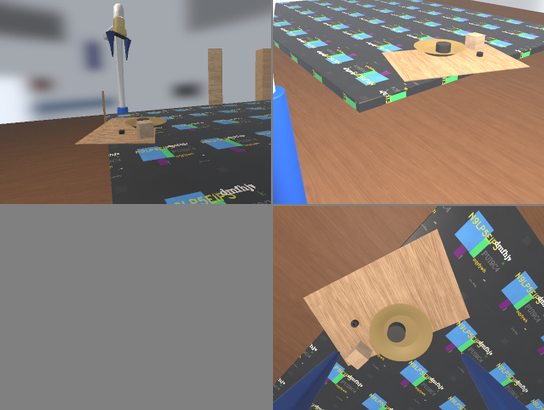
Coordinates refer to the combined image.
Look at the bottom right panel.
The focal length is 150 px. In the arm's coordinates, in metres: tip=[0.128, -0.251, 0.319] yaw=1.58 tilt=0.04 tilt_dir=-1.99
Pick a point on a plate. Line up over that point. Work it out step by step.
Plate: pixel (413, 331)
Going straight down, the gripper lands at: (406, 288)
Offset right in the picture: about 0.026 m
Offset up in the picture: about -0.128 m
Picture right, in the arm's axes = (cos(yaw), sin(yaw)) = (cos(1.58), sin(1.58)) = (-0.009, 1.000)
Picture up, in the arm's axes = (-sin(yaw), cos(yaw)) = (-1.000, -0.009)
Move = offset right * picture right + offset up * picture up = 0.026 * (-0.009, 1.000) + (-0.128) * (-1.000, -0.009) = (0.128, 0.027) m
New position = tip + move = (0.128, -0.251) + (0.128, 0.027) = (0.256, -0.224) m
Distance to move = sqrt(0.128^2 + 0.027^2) = 0.131 m
Already lined up (within 0.02 m)? 0.131 >= 0.02, so no
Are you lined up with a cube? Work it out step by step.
Cube: pixel (359, 355)
Going straight down, the gripper lands at: (406, 288)
Offset right in the picture: about -0.131 m
Offset up in the picture: about -0.187 m
Picture right, in the arm's axes = (cos(yaw), sin(yaw)) = (cos(1.58), sin(1.58)) = (-0.009, 1.000)
Picture up, in the arm's axes = (-sin(yaw), cos(yaw)) = (-1.000, -0.009)
Move = offset right * picture right + offset up * picture up = -0.131 * (-0.009, 1.000) + (-0.187) * (-1.000, -0.009) = (0.188, -0.129) m
New position = tip + move = (0.128, -0.251) + (0.188, -0.129) = (0.316, -0.380) m
Distance to move = sqrt(0.188^2 + (-0.129)^2) = 0.228 m
Lined up (within 0.02 m)? 0.228 >= 0.02, so no
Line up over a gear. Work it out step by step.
Gear: pixel (354, 323)
Going straight down, the gripper lands at: (406, 288)
Offset right in the picture: about -0.155 m
Offset up in the picture: about -0.111 m
Picture right, in the arm's axes = (cos(yaw), sin(yaw)) = (cos(1.58), sin(1.58)) = (-0.009, 1.000)
Picture up, in the arm's axes = (-sin(yaw), cos(yaw)) = (-1.000, -0.009)
Move = offset right * picture right + offset up * picture up = -0.155 * (-0.009, 1.000) + (-0.111) * (-1.000, -0.009) = (0.112, -0.154) m
New position = tip + move = (0.128, -0.251) + (0.112, -0.154) = (0.240, -0.405) m
Distance to move = sqrt(0.112^2 + (-0.154)^2) = 0.190 m
Already lined up (within 0.02 m)? 0.190 >= 0.02, so no
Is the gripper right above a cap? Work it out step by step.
Cap: pixel (396, 332)
Going straight down, the gripper lands at: (406, 288)
Offset right in the picture: about -0.025 m
Offset up in the picture: about -0.120 m
Picture right, in the arm's axes = (cos(yaw), sin(yaw)) = (cos(1.58), sin(1.58)) = (-0.009, 1.000)
Picture up, in the arm's axes = (-sin(yaw), cos(yaw)) = (-1.000, -0.009)
Move = offset right * picture right + offset up * picture up = -0.025 * (-0.009, 1.000) + (-0.120) * (-1.000, -0.009) = (0.120, -0.024) m
New position = tip + move = (0.128, -0.251) + (0.120, -0.024) = (0.248, -0.275) m
Distance to move = sqrt(0.120^2 + (-0.024)^2) = 0.122 m
Lined up (within 0.02 m)? 0.122 >= 0.02, so no
